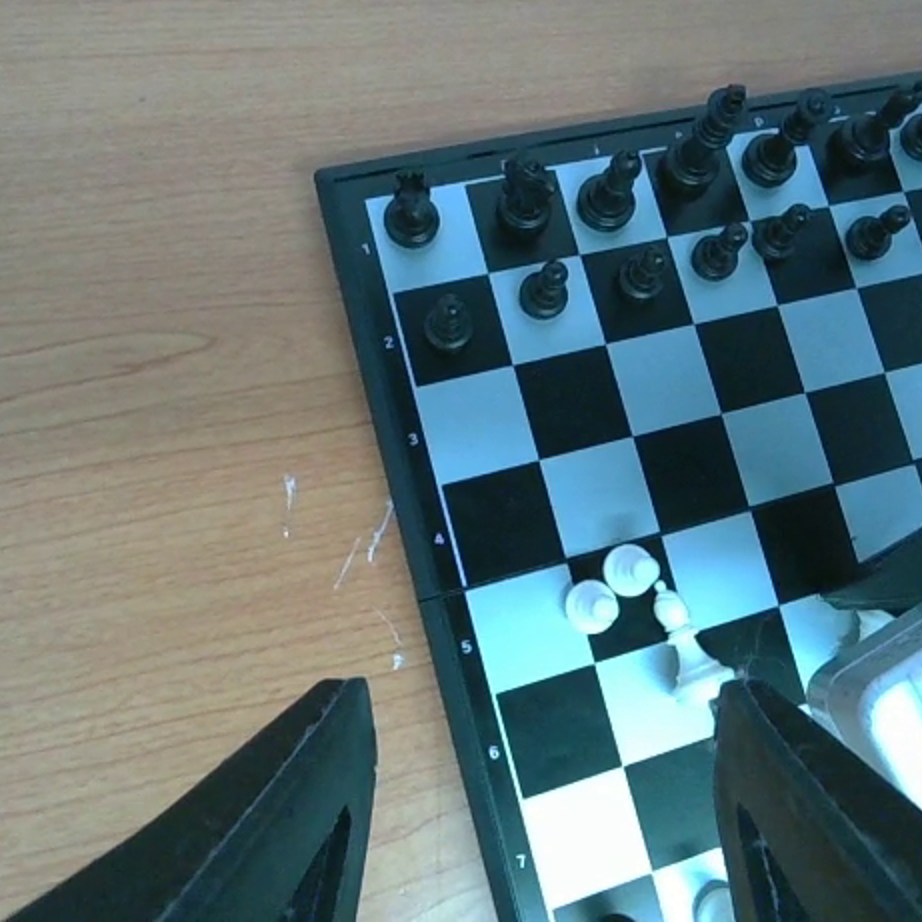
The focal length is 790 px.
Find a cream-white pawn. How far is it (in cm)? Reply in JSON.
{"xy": [631, 571], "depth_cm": 23.9}
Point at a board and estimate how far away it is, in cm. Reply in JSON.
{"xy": [763, 423], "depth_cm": 26.1}
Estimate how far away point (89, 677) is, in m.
0.23
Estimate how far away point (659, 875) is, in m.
0.23
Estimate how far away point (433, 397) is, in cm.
24.5
